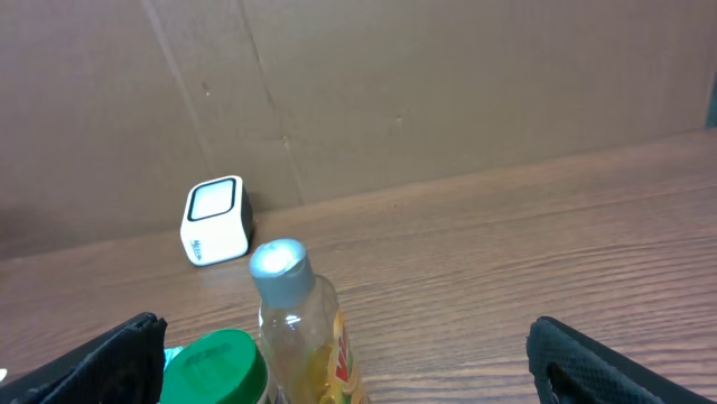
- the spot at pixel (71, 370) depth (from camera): 2.5 inches
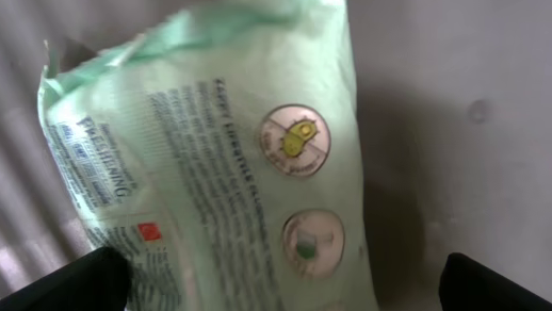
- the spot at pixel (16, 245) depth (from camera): 4.3 inches
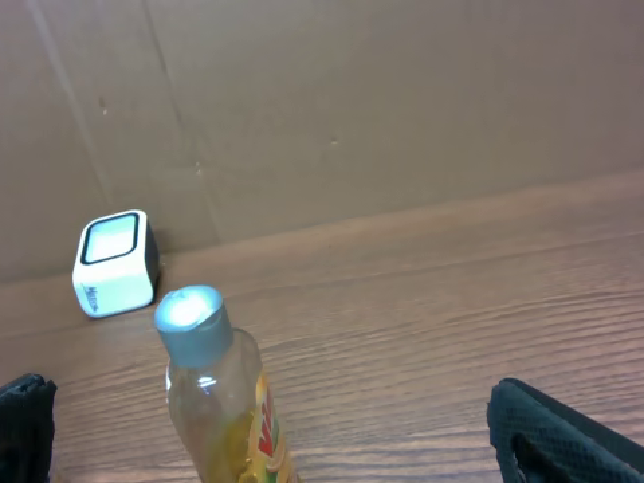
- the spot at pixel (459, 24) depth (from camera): 21.0 inches
